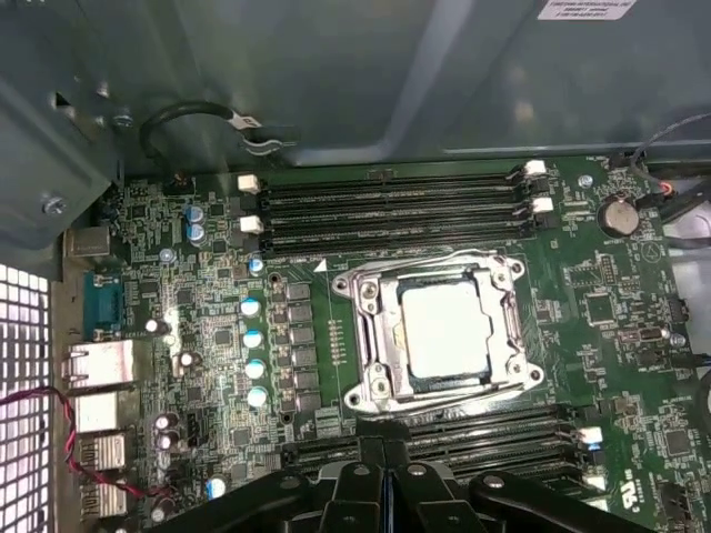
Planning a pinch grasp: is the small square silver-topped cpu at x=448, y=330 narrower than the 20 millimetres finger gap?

No.

